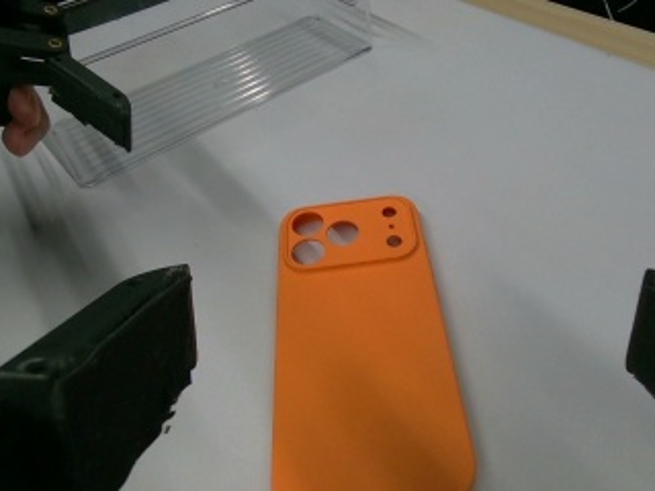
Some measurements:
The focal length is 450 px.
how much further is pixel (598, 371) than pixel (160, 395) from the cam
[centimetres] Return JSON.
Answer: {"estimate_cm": 10.7}
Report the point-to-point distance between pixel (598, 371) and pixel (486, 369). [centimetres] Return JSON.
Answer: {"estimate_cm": 4.6}
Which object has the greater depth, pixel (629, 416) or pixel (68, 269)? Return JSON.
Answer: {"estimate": "pixel (68, 269)"}
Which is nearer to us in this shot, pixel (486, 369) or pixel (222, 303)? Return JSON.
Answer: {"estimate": "pixel (486, 369)"}
